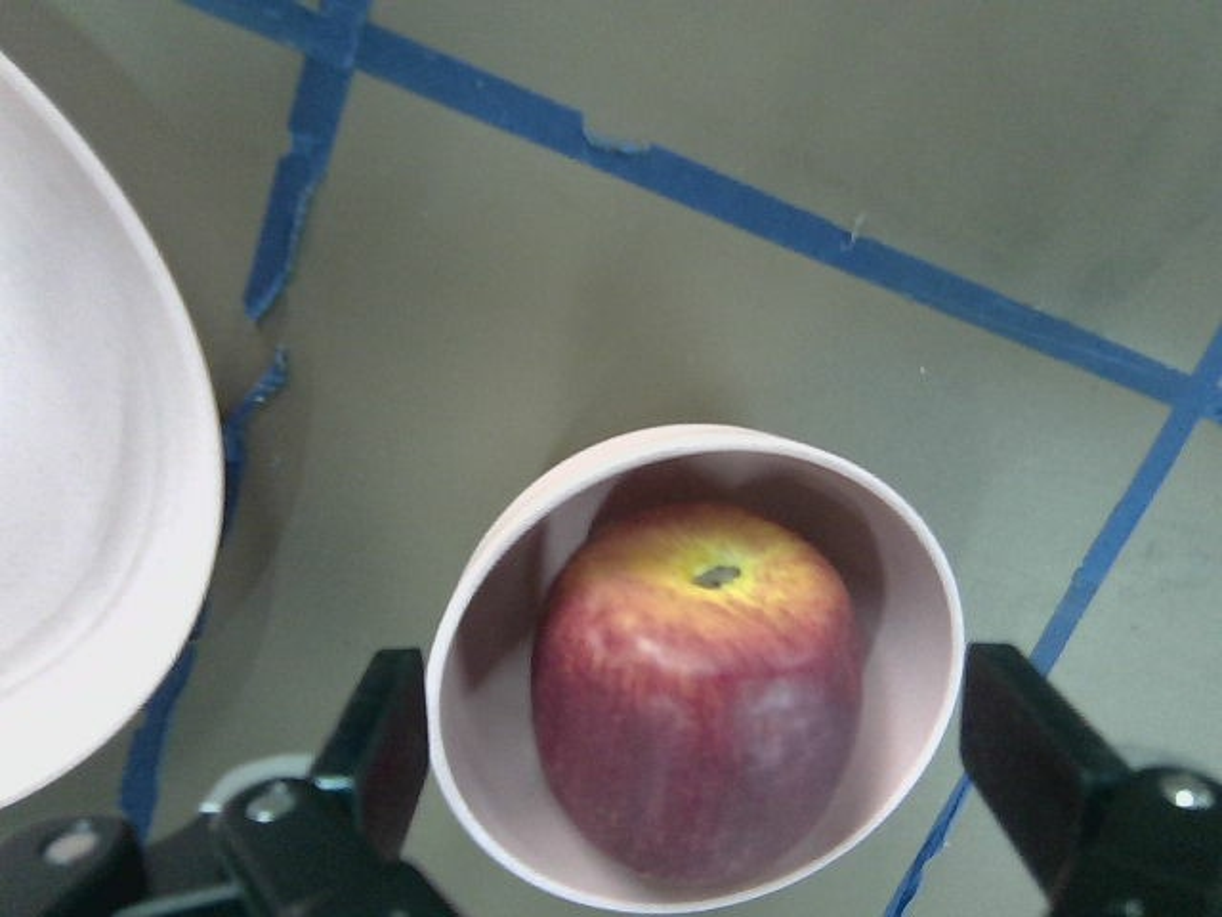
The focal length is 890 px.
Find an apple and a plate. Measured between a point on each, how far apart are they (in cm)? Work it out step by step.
Apple: at (697, 654), depth ≈ 17.8 cm
Plate: at (107, 405), depth ≈ 19.8 cm
Offset in the image plane ≈ 13.9 cm
Depth offset = 19.8 - 17.8 = 2.0 cm
Distance = √(offset in the image plane² + depth offset²) = √(13.9² + 2.0²) = 14.0 cm
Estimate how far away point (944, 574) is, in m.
0.19
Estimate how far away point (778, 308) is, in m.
0.22
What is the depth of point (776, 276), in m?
0.22
